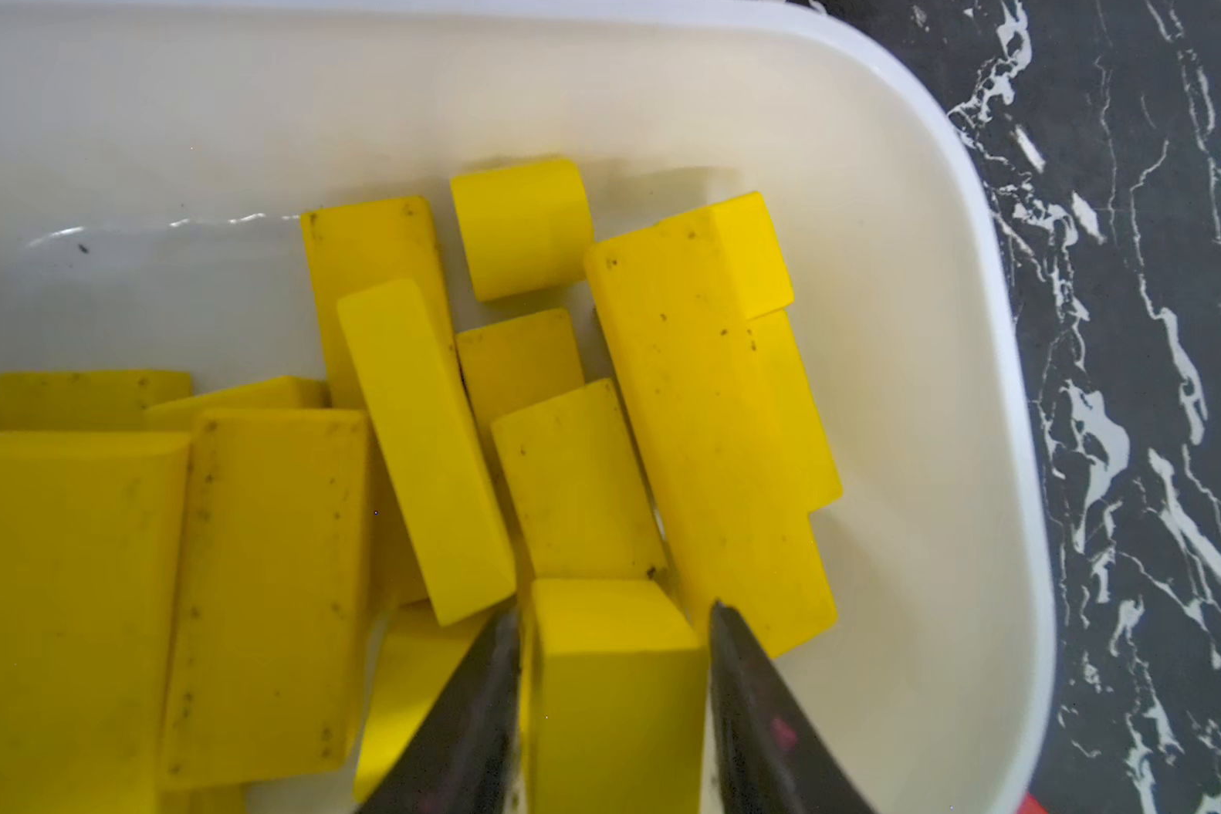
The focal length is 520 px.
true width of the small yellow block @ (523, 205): 0.030 m
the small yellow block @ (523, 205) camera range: 0.120 m
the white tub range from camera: 0.091 m
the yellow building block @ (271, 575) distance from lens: 0.091 m
